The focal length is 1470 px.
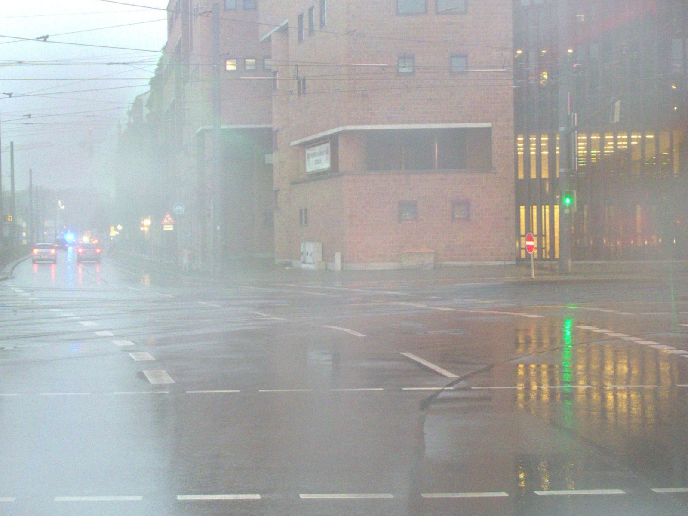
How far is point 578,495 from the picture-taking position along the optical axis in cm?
864

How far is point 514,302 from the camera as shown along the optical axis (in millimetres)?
32064

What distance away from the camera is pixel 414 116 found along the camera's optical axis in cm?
6684

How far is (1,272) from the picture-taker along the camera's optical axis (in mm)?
57591

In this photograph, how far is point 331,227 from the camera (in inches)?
2861

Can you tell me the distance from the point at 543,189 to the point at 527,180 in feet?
3.62

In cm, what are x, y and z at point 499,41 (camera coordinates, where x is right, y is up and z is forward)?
(705, 972, 6655)

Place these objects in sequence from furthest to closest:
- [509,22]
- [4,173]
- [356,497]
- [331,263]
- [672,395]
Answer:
1. [331,263]
2. [509,22]
3. [4,173]
4. [672,395]
5. [356,497]

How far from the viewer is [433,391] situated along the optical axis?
47.0 ft

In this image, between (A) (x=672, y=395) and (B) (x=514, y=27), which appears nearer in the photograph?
(A) (x=672, y=395)

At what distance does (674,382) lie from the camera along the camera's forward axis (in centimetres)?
4265

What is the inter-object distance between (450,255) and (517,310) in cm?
3973

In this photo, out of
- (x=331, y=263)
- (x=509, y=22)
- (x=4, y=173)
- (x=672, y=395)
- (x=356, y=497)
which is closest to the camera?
(x=356, y=497)

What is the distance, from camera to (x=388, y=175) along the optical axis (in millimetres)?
66988

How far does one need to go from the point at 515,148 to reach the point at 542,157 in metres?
1.34

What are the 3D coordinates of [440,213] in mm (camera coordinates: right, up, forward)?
(4401, 2011, 66904)

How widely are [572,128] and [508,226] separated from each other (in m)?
9.03

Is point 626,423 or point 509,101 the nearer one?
point 626,423

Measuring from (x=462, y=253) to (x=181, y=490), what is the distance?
58.6m

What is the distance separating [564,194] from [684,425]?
80.9ft

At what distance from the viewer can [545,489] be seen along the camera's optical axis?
29.2ft

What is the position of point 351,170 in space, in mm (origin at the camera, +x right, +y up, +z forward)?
(364, 4049, 68321)

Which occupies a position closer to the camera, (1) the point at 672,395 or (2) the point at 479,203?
(1) the point at 672,395
